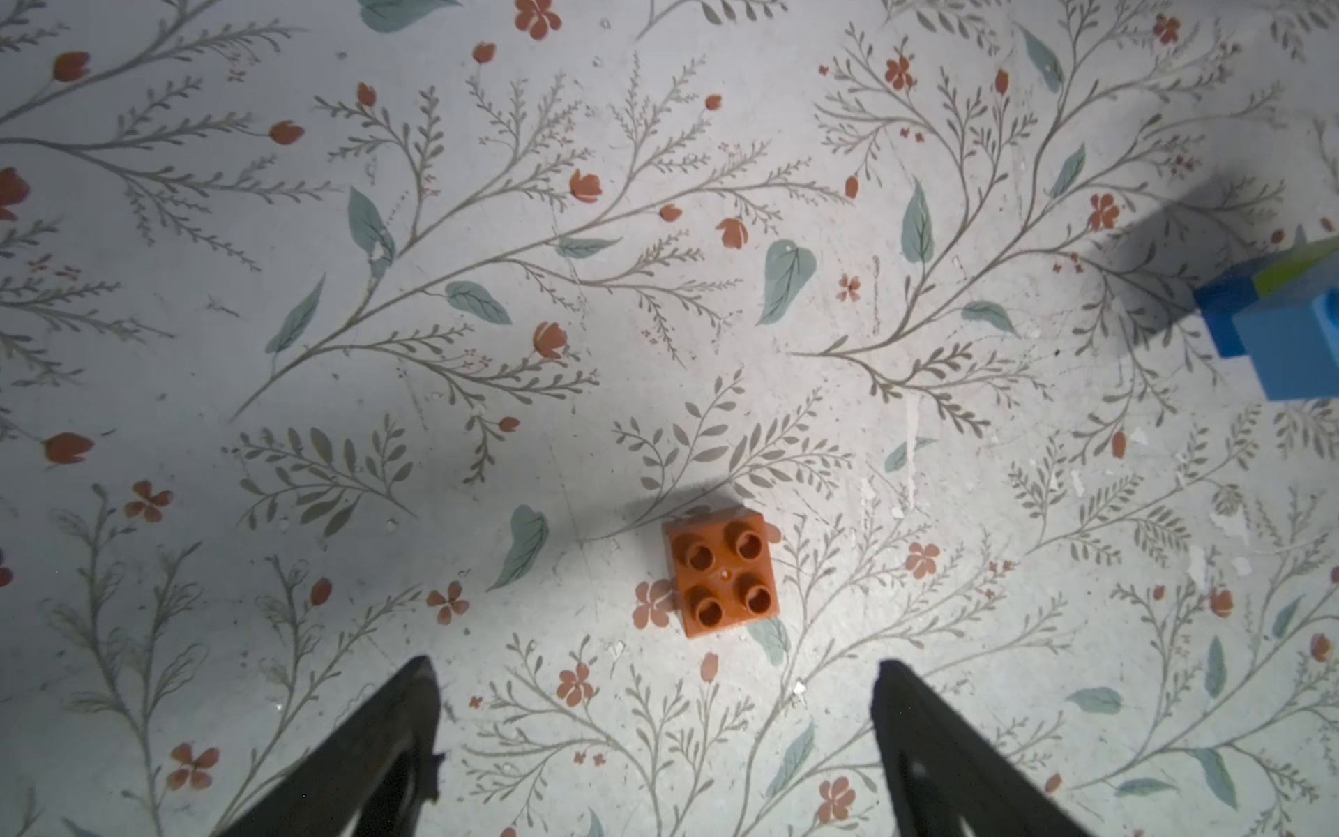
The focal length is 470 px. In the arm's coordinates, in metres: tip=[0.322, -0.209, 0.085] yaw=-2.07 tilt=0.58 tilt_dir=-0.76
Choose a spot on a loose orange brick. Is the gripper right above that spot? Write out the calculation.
Loose orange brick: pixel (722, 572)
Going straight down, the gripper lands at: (638, 593)
Offset right in the picture ≈ 0.024 m
Offset up in the picture ≈ 0.010 m
Picture right, in the arm's axes = (cos(yaw), sin(yaw)) = (cos(-2.07), sin(-2.07)) = (-0.479, -0.878)
Picture up, in the arm's axes = (-sin(yaw), cos(yaw)) = (0.878, -0.479)
Move = offset right × picture right + offset up × picture up = 0.024 × (-0.479, -0.878) + 0.010 × (0.878, -0.479) = (-0.003, -0.026) m
Target = tip + move = (0.322, -0.209) + (-0.003, -0.026) = (0.319, -0.235) m
Length of the move = √((-0.003)² + (-0.026)²) = 0.026 m
Lined up (within 0.02 m)? 0.026 ≥ 0.02, so no
